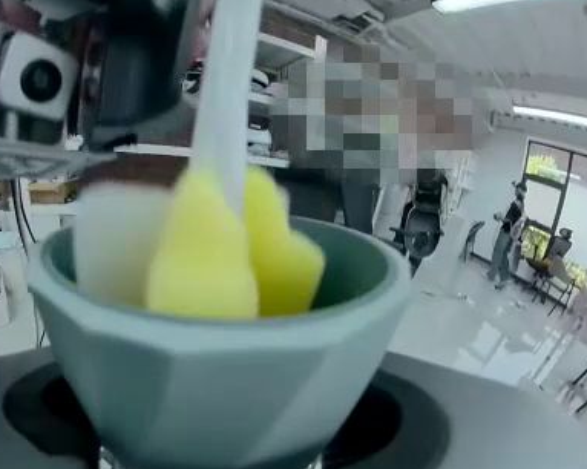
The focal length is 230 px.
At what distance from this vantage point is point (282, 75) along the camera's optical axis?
6.551 ft

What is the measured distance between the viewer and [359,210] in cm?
183.6

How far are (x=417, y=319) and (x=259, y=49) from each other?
8.439 feet

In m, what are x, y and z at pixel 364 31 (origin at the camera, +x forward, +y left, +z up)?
(2.044, -0.890, 2.092)

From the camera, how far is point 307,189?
1745 mm

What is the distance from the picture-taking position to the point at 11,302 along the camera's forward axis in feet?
2.547

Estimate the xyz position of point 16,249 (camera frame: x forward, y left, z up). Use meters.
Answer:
(0.763, 1.657, -0.113)

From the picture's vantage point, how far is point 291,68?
1869mm

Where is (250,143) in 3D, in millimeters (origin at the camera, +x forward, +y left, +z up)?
(1587, 286, 660)

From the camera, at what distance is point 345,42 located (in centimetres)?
228.8

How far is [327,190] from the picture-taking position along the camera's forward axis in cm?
176.5

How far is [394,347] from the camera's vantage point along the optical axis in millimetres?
1620

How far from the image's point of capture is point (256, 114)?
6.629 feet
